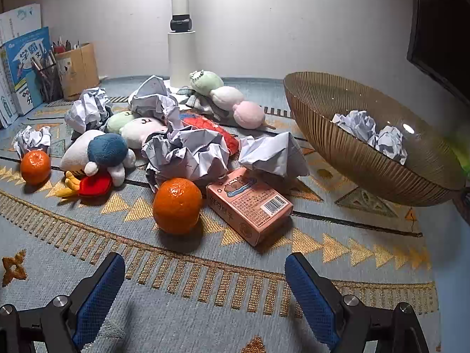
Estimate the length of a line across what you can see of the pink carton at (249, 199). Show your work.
Physical size ≈ 4.4 cm
Opposite edges: (227, 223), (265, 182)
Size in pixels = sqrt((265 - 227)^2 + (223 - 182)^2) = 56 px
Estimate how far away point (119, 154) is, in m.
0.186
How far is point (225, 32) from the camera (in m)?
0.313
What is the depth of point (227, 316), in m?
0.118
